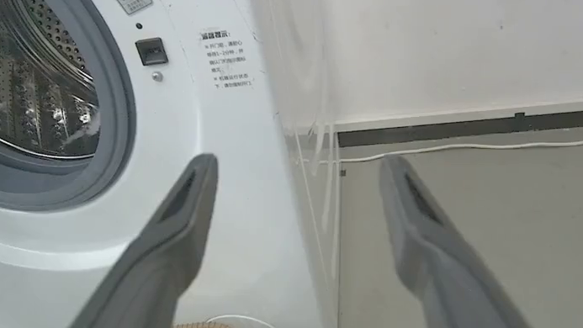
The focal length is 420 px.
I wonder if the surface at <135, 92> is further away from the camera than the surface at <219, 323>. True or false? Answer: False.
Distance of the surface at <41, 175> from the lens? Round it. Answer: 0.51 meters.
Camera distance of the surface at <78, 20>? Round it. Answer: 0.32 meters.
how far is the surface at <480, 238> from the surface at <41, 175> in real life
Round it. Answer: 0.69 meters.
